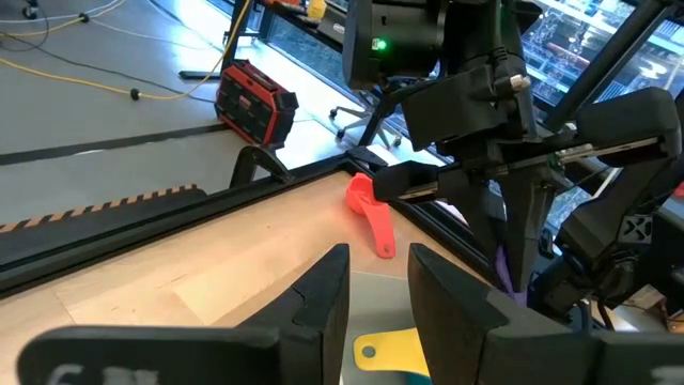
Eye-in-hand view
Question: does the spot at (131, 118) sit closer to the lens than the spot at (222, 266) does
(A) No (B) Yes
Answer: (A) No

Question: Could you estimate how far the spot at (492, 40) is from the camera?
(A) 403 mm (B) 750 mm (C) 217 mm
Answer: (C) 217 mm

Question: Which is further off, the spot at (400, 187) or the spot at (347, 271)?
(A) the spot at (400, 187) (B) the spot at (347, 271)
Answer: (A) the spot at (400, 187)

Question: Measure how far the spot at (492, 40) and the spot at (623, 282) are from each other.
(A) 733 mm (B) 385 mm
Answer: (B) 385 mm

Question: Find out if the spot at (219, 140) is farther than 890 mm from the camera
(A) Yes (B) No
Answer: (A) Yes

